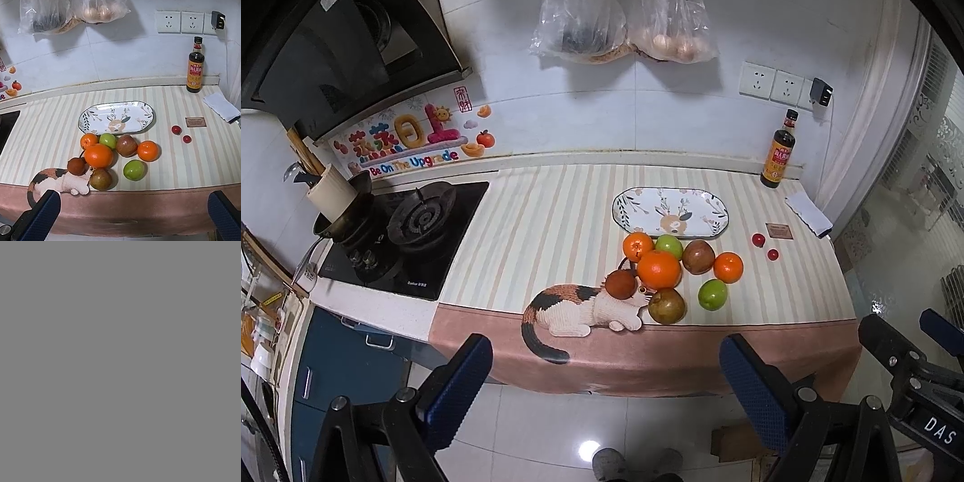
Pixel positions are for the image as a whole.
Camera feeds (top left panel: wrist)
> How distant is the sauce bottle at 195,68 from the empty oval patterned plate at 116,117?
(A) 22.7 cm
(B) 9.2 cm
(C) 14.4 cm
(D) 35.6 cm
D
> The empty oval patterned plate at 116,117 — depth?
(A) 107.6 cm
(B) 65.4 cm
B
> the depth at the small brown card at 196,122?
(A) 28.7 cm
(B) 61.3 cm
(C) 131.0 cm
(D) 13.4 cm
B
